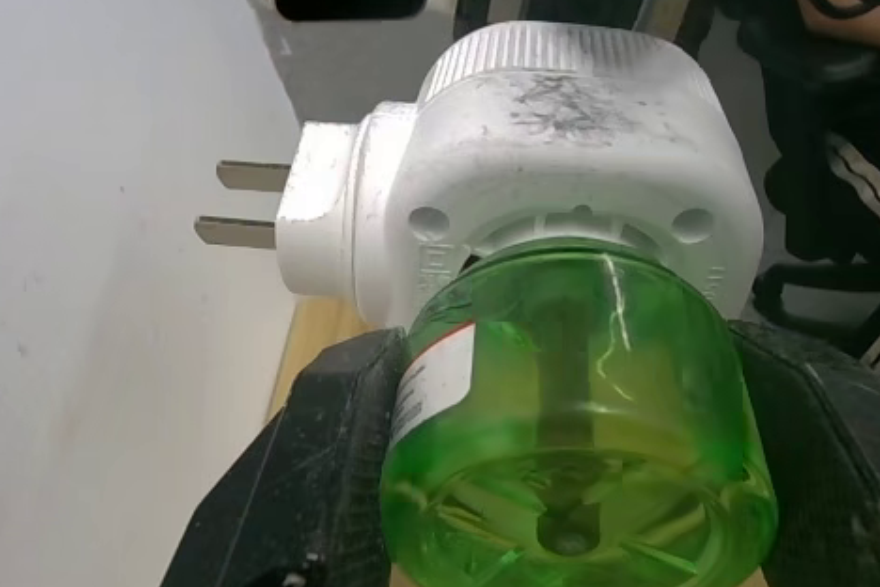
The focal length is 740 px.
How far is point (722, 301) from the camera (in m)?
0.105
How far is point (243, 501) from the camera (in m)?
0.064
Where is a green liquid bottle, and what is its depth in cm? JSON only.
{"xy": [574, 480], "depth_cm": 7.1}
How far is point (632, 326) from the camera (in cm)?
7.6
